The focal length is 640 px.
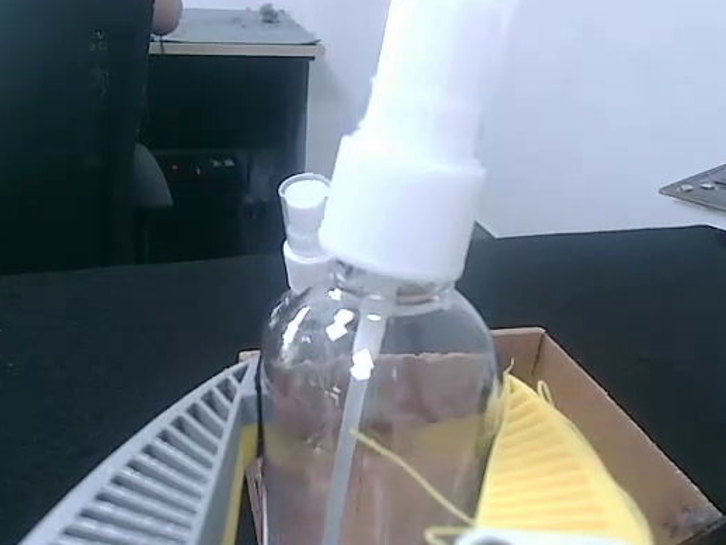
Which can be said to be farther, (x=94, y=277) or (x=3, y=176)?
(x=3, y=176)

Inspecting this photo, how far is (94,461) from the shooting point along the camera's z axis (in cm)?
28.8

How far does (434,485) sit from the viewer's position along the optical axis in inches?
3.92

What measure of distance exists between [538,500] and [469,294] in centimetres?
36.2

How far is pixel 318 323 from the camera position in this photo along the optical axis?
101mm

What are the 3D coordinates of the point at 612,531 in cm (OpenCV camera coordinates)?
(3.2, 3.3, 8.4)

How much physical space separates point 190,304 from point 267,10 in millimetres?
1413

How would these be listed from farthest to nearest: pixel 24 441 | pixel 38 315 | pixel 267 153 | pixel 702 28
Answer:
1. pixel 267 153
2. pixel 702 28
3. pixel 38 315
4. pixel 24 441

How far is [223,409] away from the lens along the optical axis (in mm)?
108

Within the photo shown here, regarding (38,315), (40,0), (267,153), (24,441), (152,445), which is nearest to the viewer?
(152,445)

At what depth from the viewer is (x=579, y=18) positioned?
0.953 m

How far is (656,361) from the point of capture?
39.8 centimetres

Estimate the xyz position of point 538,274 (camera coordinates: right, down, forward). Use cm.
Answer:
(13.1, 0.1, 48.4)

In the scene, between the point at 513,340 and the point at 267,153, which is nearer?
the point at 513,340

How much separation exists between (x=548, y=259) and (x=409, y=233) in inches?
17.34

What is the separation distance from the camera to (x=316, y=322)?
0.101 m

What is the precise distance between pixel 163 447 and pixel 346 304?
0.035 m

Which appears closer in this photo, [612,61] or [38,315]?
[38,315]

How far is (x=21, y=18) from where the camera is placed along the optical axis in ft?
1.702

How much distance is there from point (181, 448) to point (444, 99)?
64mm

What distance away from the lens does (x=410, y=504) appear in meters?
0.100

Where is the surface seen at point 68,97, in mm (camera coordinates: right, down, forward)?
(-272, -161, 579)

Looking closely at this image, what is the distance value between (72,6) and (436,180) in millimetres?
552
